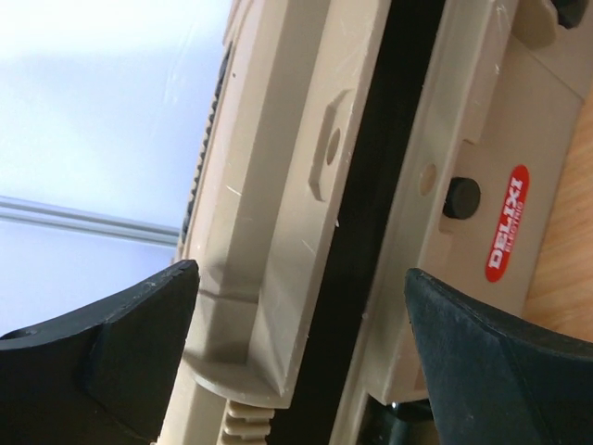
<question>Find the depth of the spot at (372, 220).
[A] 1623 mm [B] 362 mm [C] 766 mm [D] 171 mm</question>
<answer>D</answer>
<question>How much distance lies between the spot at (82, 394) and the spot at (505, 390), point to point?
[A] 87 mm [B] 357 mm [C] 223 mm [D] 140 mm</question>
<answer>A</answer>
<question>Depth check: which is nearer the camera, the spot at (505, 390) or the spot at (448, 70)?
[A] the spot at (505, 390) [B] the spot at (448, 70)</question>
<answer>A</answer>
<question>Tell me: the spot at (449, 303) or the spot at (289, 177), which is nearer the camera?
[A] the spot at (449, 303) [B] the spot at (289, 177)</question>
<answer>A</answer>
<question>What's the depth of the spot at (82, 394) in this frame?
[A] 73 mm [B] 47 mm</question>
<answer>A</answer>
